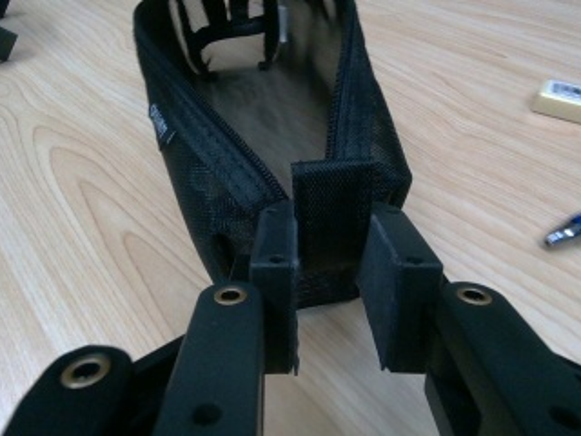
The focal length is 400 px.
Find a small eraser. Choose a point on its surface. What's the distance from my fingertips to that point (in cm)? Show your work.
Where the fingertips would meet: at (321, 240), depth: about 11.2 cm
Small eraser: at (569, 102), depth: about 22.7 cm
Forward = object depth - fingertip depth = 22.7 - 11.2 = 11.5 cm
Right of the fingertips: about 15.3 cm
Down from the fingertips: about -7.3 cm
Total distance = sqrt(forward^2 + right^2 + down^2) = sqrt(11.5^2 + 15.3^2 + (-7.3)^2) = 20.5 cm
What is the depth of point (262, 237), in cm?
8.3
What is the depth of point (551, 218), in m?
0.18
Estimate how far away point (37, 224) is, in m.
0.19
